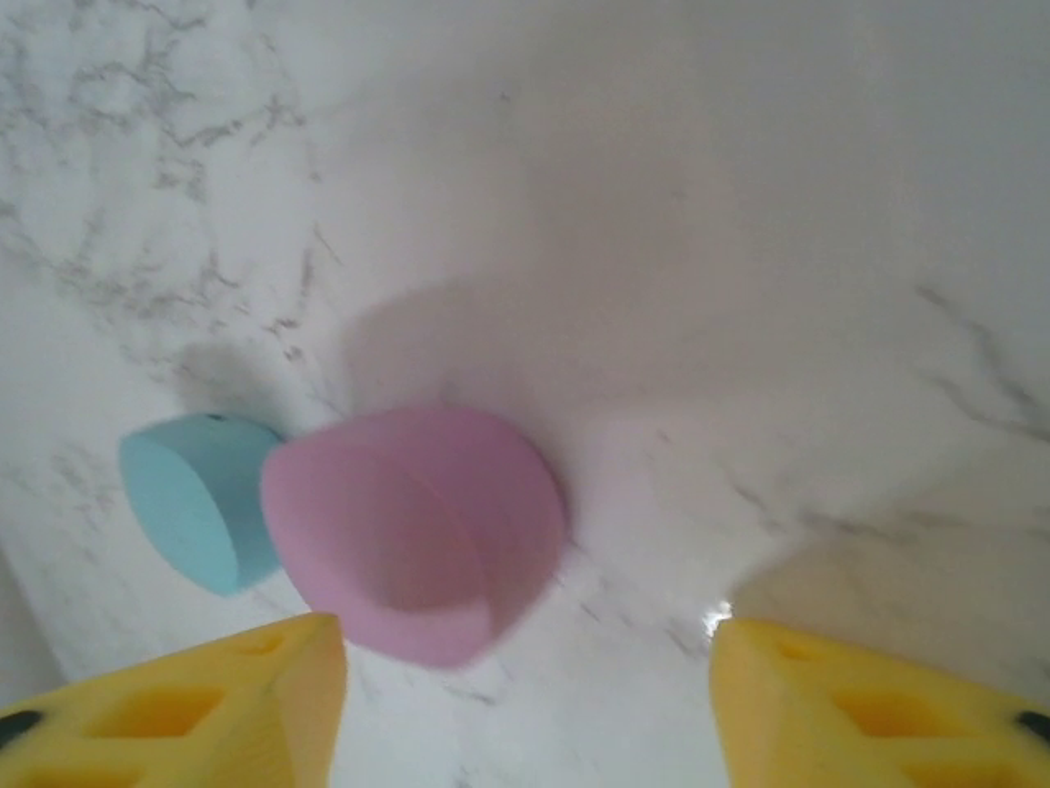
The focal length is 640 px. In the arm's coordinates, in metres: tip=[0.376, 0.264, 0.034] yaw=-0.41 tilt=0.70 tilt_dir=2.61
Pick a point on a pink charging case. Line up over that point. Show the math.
Pink charging case: at (419, 526)
Going straight down, the gripper lands at: (550, 623)
Error right in the image: about -0.013 m
Error up in the image: about 0.018 m
Image right, in the arm's axes = (cos(yaw), sin(yaw)) = (cos(-0.41), sin(-0.41)) = (0.917, -0.399)
Image up, in the arm's axes = (-sin(yaw), cos(yaw)) = (0.399, 0.917)
Move = error right * image right + error up * image up = -0.013 * (0.917, -0.399) + 0.018 * (0.399, 0.917) = (-0.005, 0.022) m
Goal = tip + move = (0.376, 0.264) + (-0.005, 0.022) = (0.371, 0.286) m
Distance to move = sqrt((-0.005)^2 + 0.022^2) = 0.023 m
Lined up to begin with (within 0.02 m)? 0.023 >= 0.02, so no
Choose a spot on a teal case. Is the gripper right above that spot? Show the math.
Teal case: at (194, 498)
Going straight down, the gripper lands at: (550, 623)
Error right in the image: about -0.091 m
Error up in the image: about -0.007 m, ignoring height (the point only appears above the landing spot because of the viewpoint)
Image right, in the arm's axes = (cos(yaw), sin(yaw)) = (cos(-0.41), sin(-0.41)) = (0.917, -0.399)
Image up, in the arm's axes = (-sin(yaw), cos(yaw)) = (0.399, 0.917)
Move = error right * image right + error up * image up = -0.091 * (0.917, -0.399) + (-0.007) * (0.399, 0.917) = (-0.086, 0.030) m
Goal = tip + move = (0.376, 0.264) + (-0.086, 0.030) = (0.290, 0.294) m
Distance to move = sqrt((-0.086)^2 + 0.030^2) = 0.091 m
Lined up (within 0.02 m)? 0.091 >= 0.02, so no
